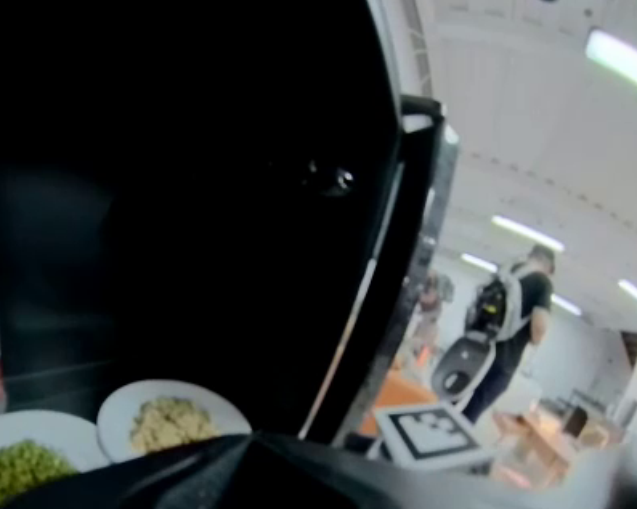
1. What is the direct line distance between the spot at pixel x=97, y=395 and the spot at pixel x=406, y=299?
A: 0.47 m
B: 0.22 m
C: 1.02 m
A
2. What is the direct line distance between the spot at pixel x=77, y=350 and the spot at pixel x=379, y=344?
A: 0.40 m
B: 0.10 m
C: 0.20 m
A
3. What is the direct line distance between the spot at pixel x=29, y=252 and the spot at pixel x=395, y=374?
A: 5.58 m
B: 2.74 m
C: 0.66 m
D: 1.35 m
D
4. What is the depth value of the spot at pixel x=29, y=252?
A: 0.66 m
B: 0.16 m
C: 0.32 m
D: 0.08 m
B
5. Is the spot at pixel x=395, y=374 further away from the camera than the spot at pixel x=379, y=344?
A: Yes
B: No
A
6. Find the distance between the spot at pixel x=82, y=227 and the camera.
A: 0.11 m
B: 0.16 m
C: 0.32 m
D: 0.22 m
D
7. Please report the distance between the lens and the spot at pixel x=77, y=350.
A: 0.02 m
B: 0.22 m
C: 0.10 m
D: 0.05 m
B
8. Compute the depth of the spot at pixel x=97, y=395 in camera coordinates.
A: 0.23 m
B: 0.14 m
A
